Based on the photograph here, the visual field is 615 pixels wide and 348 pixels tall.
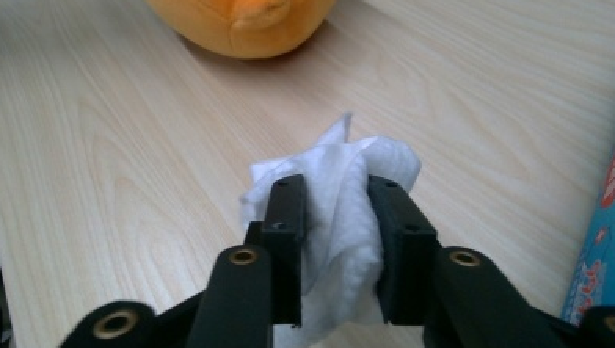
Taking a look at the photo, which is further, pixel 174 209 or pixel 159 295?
pixel 174 209

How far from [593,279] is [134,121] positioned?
24.6 cm

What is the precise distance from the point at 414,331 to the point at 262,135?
12.9cm

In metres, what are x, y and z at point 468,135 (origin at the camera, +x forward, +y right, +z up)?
(0.188, 0.088, 0.021)

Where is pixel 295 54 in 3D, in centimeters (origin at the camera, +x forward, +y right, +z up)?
(24.2, -0.8, 8.5)

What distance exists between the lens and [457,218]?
0.162 m

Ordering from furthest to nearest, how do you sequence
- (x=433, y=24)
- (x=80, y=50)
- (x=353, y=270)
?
1. (x=80, y=50)
2. (x=433, y=24)
3. (x=353, y=270)

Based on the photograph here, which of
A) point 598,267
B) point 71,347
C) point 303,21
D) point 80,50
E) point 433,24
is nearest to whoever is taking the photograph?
point 71,347

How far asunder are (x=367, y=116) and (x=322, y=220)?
12.9 cm

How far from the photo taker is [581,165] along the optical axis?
0.171 meters

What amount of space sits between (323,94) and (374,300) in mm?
159

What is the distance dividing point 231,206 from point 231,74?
0.347 feet

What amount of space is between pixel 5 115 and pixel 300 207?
271 mm

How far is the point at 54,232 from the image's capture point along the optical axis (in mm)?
178

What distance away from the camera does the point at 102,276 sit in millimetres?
162

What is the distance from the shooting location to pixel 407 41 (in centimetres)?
23.8

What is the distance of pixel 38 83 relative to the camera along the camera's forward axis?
25.3cm

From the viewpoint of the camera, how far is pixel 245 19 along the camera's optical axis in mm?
191

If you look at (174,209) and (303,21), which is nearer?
(174,209)

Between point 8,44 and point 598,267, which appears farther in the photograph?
point 8,44

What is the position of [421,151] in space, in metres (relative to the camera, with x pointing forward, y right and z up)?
(0.185, 0.061, 0.012)

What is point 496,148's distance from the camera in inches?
7.17

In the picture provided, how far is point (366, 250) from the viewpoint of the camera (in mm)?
75
